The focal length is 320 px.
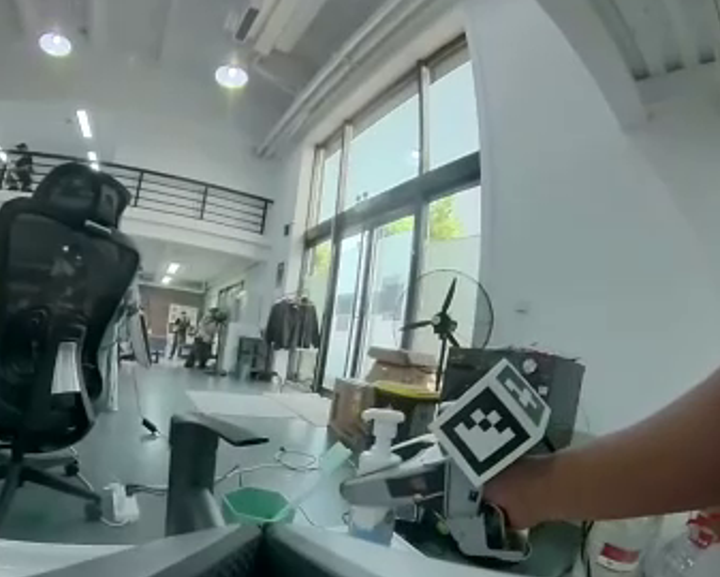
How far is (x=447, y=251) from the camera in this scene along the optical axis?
12.130 feet

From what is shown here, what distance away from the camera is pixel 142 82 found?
5.263 m

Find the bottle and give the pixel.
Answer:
[383, 451]

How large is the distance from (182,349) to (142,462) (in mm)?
5385

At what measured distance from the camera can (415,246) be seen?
400.9 centimetres

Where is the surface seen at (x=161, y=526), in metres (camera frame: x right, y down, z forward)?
(-0.677, 0.846, 0.795)

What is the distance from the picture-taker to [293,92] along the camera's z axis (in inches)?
223.35

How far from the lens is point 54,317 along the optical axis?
66.1 centimetres

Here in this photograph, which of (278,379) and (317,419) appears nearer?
(317,419)

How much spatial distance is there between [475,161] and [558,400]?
104.18 inches

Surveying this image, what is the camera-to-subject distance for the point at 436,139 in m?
4.111

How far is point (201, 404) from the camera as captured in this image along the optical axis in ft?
9.376

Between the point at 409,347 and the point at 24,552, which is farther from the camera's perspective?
the point at 409,347

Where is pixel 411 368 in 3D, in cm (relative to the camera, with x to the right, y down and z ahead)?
(48.7, 71.7, 298.9)

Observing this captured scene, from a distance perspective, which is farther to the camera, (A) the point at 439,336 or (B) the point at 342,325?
(B) the point at 342,325

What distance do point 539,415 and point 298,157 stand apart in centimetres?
686.0

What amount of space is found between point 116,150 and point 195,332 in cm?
404.0

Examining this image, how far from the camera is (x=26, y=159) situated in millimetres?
4069
